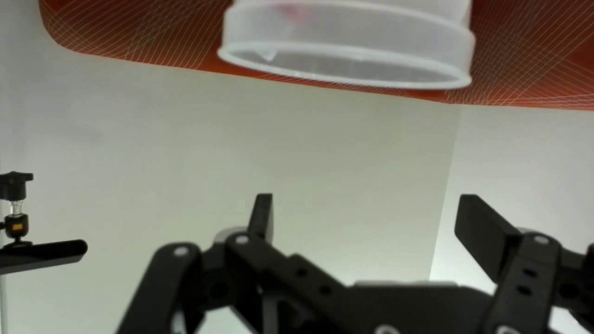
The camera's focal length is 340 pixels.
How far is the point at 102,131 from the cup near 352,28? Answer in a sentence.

Measured in 3D, the distance from the point at 102,131 to the cup near 352,28 is 1.130 m.

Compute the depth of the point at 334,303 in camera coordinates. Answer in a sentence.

The image puts the point at 334,303 at a depth of 0.080 m.

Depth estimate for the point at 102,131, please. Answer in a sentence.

The point at 102,131 has a depth from the camera of 1.035 m.

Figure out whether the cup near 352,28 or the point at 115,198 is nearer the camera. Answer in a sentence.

For the point at 115,198 versus the cup near 352,28, closer to the camera is the cup near 352,28.

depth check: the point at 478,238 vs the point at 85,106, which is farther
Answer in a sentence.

Between the point at 85,106 and the point at 478,238, the one that lies farther from the camera is the point at 85,106.

